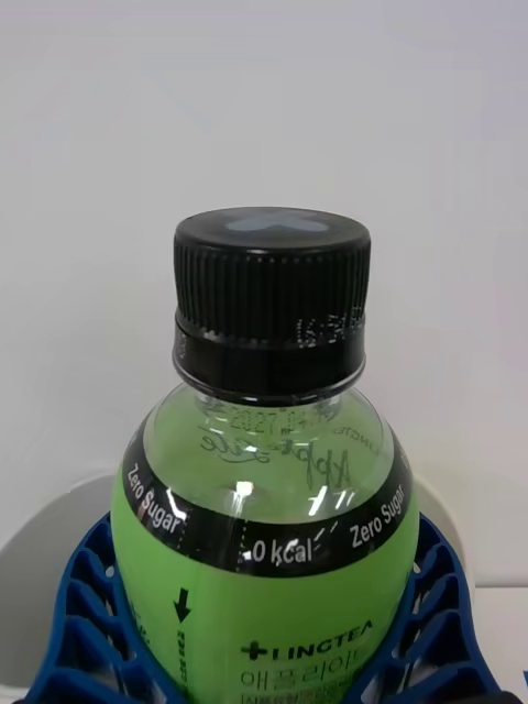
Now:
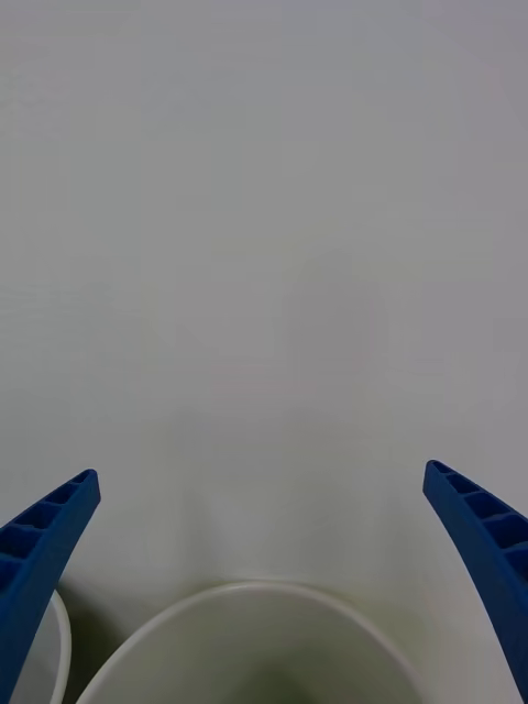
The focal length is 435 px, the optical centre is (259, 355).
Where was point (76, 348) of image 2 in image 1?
[164, 311]
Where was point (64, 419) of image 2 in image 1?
[161, 364]
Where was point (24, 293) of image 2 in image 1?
[123, 278]
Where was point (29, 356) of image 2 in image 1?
[131, 323]
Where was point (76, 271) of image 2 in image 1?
[157, 257]
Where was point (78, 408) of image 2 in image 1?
[171, 355]
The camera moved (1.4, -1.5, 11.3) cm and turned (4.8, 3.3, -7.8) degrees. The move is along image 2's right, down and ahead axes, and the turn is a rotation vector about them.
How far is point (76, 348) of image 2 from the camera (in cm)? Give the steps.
In image 1: (164, 311)
Lens distortion: small
Corrected for the turn = (164, 311) rotated by (-4.8, -3.3, 7.8) degrees = (143, 333)
Disparity in x = 143 - 76 = 67 px
Pixels from centre = 143 - 259 = -116 px
Depth = (focal length * move right - pixels from centre * move ahead) / disparity = (435 * 1.4 - (-116) * 11.3) / 67 = (609 - (-1310.8)) / 67 = 1919.8 / 67 = 28.7 cm
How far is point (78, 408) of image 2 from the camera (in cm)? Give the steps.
In image 1: (171, 355)
Lens distortion: small
Corrected for the turn = (171, 355) rotated by (-4.8, -3.3, 7.8) degrees = (143, 378)
Disparity in x = 143 - 78 = 65 px
Pixels from centre = 143 - 259 = -116 px
Depth = (focal length * move right - pixels from centre * move ahead) / disparity = (435 * 1.4 - (-116) * 11.3) / 65 = (609 - (-1310.8)) / 65 = 1919.8 / 65 = 29.5 cm
